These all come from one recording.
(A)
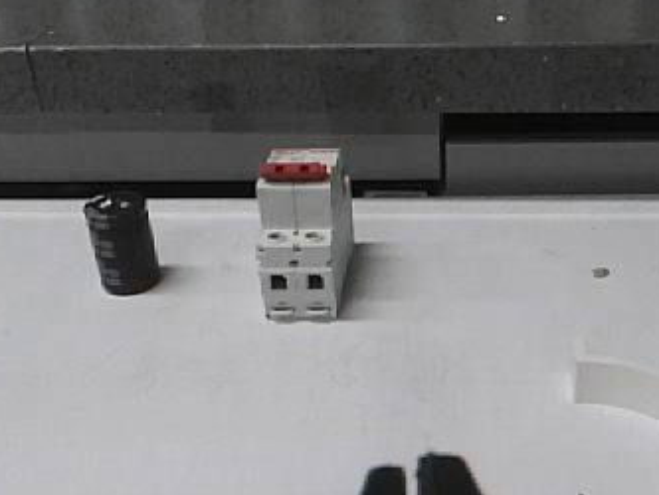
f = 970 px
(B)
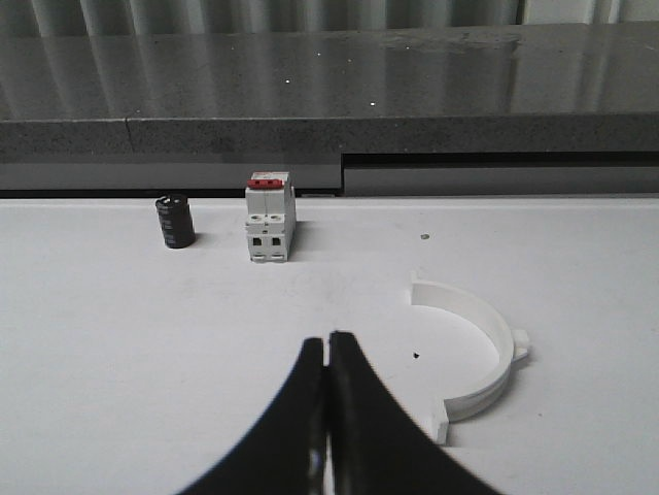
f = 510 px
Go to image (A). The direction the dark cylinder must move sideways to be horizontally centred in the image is right.
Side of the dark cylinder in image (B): left.
